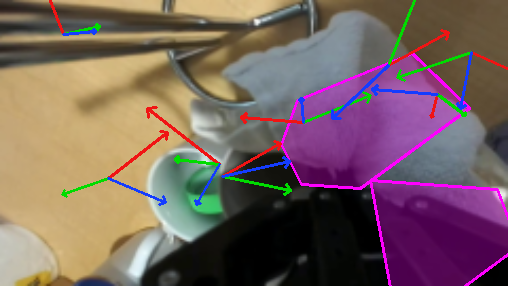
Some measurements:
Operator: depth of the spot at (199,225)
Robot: 10.3 inches
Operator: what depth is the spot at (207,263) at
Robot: 3.6 inches
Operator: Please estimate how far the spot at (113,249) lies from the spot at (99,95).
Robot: 7.3 inches
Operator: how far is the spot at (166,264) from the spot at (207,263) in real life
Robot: 0.4 inches
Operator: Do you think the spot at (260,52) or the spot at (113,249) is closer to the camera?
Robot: The spot at (260,52)
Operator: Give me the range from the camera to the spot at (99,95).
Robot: 13.3 inches
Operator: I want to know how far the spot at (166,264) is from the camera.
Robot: 3.6 inches
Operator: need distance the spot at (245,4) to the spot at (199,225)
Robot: 7.1 inches
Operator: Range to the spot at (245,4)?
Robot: 10.5 inches
